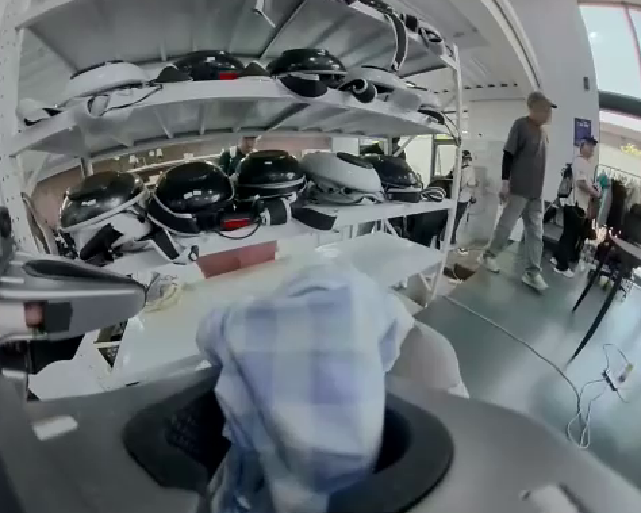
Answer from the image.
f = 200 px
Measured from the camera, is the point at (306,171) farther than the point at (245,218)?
yes
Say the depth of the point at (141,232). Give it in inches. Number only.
19.0
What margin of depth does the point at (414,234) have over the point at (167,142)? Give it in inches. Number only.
43.0
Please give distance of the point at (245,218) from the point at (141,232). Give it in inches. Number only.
13.3
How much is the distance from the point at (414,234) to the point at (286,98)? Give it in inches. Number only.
66.1
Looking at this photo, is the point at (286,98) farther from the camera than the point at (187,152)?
no
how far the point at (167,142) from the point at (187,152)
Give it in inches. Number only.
179.4
